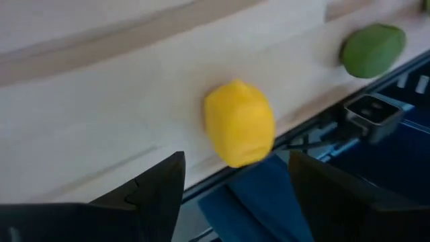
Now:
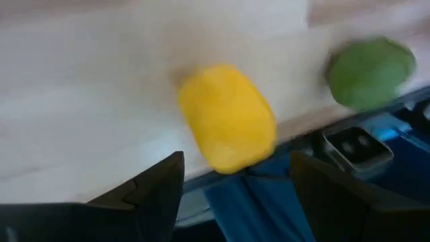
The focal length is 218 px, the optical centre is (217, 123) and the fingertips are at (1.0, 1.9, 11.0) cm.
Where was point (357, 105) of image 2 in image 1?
[367, 75]
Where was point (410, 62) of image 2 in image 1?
[401, 38]
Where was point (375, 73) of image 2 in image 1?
[377, 50]
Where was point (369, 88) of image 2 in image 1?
[375, 61]
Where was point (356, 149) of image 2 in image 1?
[373, 112]
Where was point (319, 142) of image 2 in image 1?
[342, 113]
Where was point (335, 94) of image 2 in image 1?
[349, 69]
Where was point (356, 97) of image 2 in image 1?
[366, 69]
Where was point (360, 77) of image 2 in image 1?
[366, 54]
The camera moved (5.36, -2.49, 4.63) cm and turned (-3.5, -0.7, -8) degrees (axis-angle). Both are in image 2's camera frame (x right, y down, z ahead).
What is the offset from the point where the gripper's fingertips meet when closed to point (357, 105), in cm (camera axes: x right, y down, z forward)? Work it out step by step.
Match in image 1: (367, 75)
Lens distortion: small, but there's too little parallax to triangulate reliably
Depth ≈ 16.5 cm
Right of the camera = (x - centre x) × depth / focal length = (357 - 217) × 16.5 / 218 = 10.6 cm
Down from the camera = (y - centre y) × depth / focal length = (105 - 123) × 16.5 / 218 = -1.4 cm
Offset = (right, down, depth) - fingertips = (10.6, -1.4, 16.5) - (1.0, 1.9, 11.0) = (9.6, -3.3, 5.5) cm
If I closed now, would that point be between the fingertips? no
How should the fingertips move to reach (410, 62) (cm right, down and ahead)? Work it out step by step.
Match in image 1: (401, 38)
Lens distortion: small
Without the rotation = (401, 38) rotated by (3.5, 0.7, 8) degrees = (421, 49)
Shift in y = 49 - 62 = -13 px
Pixels from centre = 49 - 123 = -74 px
Depth = (focal length × move down - pixels from centre × move ahead) / shift = (218 × (-2.49) - (-74) × 4.63) / (-13) = (-542.82 - (-342.62)) / (-13) = -200.2 / (-13) = 15.4 cm
Right of the camera ≈ 13.8 cm
Down from the camera ≈ -4.3 cm
Offset = (right, down, depth) - fingertips = (13.8, -4.3, 15.4) - (1.0, 1.9, 11.0) = (12.8, -6.2, 4.4) cm
If I closed now, would that point be between the fingertips? no
